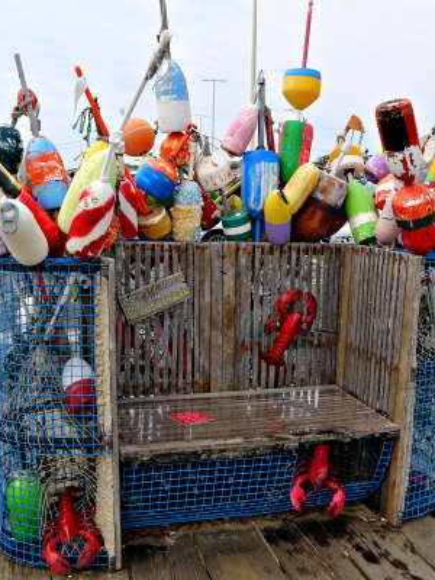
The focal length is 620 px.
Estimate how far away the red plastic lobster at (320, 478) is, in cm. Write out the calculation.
Opposite edges: (327, 445), (327, 515)
Actual size ≈ 34.4 cm
Size in the image = 515 - 445 = 70 px
Distance from the camera = focal length * actual size / size in the image = 620 * 34.4 / 70 = 304.7 cm
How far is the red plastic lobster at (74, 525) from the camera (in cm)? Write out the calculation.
Opposite edges: (71, 486), (71, 573)
Actual size ≈ 37.2 cm
Size in the image = 573 - 486 = 87 px
Distance from the camera = focal length * actual size / size in the image = 620 * 37.2 / 87 = 265.1 cm
